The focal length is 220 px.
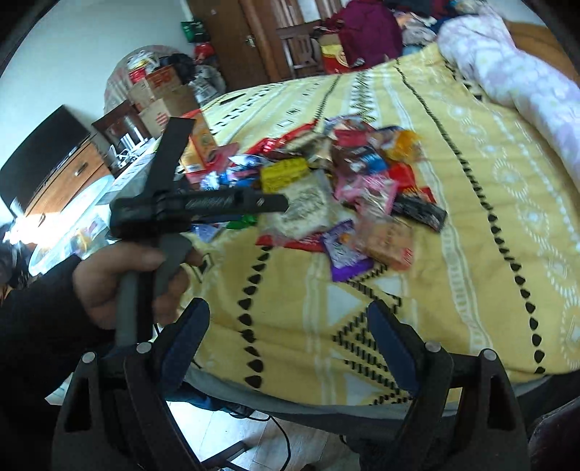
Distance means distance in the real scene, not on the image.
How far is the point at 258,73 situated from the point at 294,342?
2695 millimetres

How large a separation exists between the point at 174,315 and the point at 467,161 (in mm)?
496

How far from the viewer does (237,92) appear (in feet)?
3.764

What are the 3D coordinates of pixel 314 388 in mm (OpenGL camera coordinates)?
(24, -138, -175)

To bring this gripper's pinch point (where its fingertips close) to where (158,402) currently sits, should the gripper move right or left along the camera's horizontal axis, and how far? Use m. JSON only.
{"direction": "left", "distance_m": 0.039}

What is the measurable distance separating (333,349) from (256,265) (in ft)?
0.448

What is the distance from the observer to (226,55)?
1.905m

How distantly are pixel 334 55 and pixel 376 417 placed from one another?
1861 mm

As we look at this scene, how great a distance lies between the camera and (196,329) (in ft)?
0.296

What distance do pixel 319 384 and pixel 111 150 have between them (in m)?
1.947

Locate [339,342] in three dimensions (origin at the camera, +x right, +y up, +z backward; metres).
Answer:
(0.049, -0.098, -0.197)

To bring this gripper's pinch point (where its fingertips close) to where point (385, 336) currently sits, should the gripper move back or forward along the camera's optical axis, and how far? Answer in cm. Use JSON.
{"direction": "back", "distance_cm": 4.4}

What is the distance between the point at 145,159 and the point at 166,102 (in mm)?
1542

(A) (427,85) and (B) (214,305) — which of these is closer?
(B) (214,305)

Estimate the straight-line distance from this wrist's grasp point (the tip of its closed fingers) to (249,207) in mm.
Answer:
84

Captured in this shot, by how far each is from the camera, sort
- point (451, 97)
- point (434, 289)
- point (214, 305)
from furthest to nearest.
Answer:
point (451, 97), point (214, 305), point (434, 289)

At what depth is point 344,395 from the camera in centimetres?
16.3

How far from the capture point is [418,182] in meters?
0.299

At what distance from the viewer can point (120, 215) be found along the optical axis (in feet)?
0.409

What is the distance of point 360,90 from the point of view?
66.4 cm

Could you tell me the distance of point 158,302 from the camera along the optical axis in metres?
0.151

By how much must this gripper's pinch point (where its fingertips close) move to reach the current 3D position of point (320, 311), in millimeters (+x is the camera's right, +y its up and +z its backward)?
(29, -30, -73)

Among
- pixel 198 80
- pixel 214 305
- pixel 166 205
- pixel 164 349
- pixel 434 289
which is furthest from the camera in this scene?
pixel 198 80

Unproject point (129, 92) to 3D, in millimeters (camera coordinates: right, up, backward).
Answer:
(-1410, 1313, -1239)

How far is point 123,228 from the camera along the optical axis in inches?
5.03

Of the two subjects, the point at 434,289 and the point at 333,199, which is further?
the point at 333,199

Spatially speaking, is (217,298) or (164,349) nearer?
(164,349)
